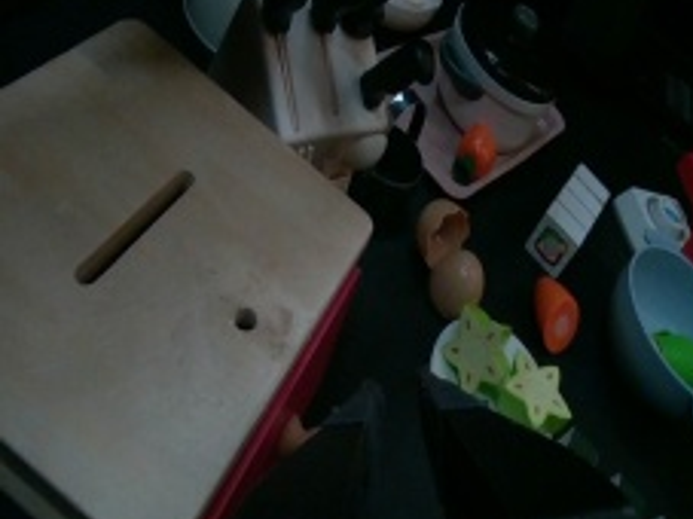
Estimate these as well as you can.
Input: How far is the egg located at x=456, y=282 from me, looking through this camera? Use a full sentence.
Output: The camera sees the egg located at x=456, y=282 at a depth of 45.8 centimetres.
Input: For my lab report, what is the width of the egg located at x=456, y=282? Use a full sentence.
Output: The egg located at x=456, y=282 is approximately 5.0 centimetres in width.
